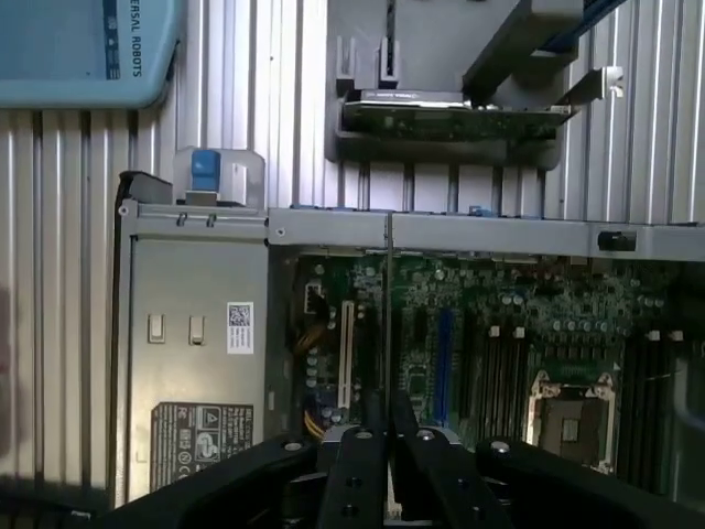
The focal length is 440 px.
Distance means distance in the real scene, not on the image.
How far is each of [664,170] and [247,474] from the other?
17.72 inches

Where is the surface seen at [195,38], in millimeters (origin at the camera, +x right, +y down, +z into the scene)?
(-134, -198, 367)

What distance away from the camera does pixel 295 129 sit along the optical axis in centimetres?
37.6

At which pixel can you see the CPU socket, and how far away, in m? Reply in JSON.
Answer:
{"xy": [567, 413], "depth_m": 0.370}

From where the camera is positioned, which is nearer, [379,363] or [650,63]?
[379,363]

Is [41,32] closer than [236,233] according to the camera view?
No

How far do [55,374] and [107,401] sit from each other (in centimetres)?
5.1

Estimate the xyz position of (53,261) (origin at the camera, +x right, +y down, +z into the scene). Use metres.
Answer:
(-0.257, -0.007, 0.370)

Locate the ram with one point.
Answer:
(389, 319)

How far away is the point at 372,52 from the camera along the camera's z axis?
367mm

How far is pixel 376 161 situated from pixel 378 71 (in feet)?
0.243

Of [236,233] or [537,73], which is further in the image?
[537,73]

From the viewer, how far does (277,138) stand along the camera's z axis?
1.231 feet

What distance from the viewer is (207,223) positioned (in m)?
0.208

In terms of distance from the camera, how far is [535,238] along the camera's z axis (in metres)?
0.212

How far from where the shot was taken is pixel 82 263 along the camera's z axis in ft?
1.216

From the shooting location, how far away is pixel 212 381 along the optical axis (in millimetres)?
213

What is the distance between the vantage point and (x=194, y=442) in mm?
213

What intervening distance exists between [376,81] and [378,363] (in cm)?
23.8
